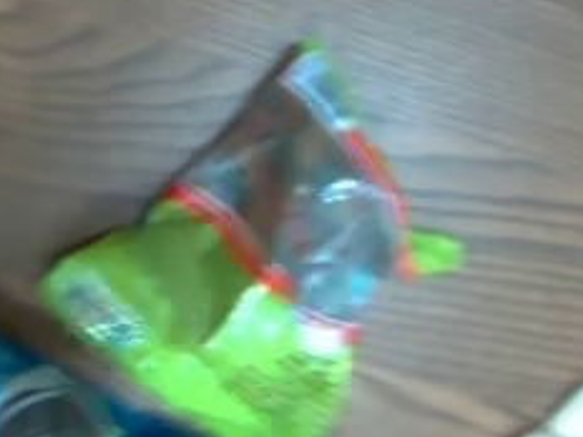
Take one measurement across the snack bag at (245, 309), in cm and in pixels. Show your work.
Physical size ≈ 14.2 cm
Endpoints: (153, 393), (391, 178)
Size in pixels = √((391 - 153)² + (393 - 178)²) = 321 px
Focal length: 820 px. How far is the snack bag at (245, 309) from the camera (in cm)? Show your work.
Depth = focal length × physical size / size in pixels = 820 × 14.2 / 321 = 36.3 cm
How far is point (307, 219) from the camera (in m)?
0.348
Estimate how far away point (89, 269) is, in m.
0.348
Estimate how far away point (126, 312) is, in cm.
35.1
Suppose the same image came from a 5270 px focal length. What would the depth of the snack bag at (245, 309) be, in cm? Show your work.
Depth = focal length × physical size / size in pixels = 5270 × 14.2 / 321 = 233.1 cm
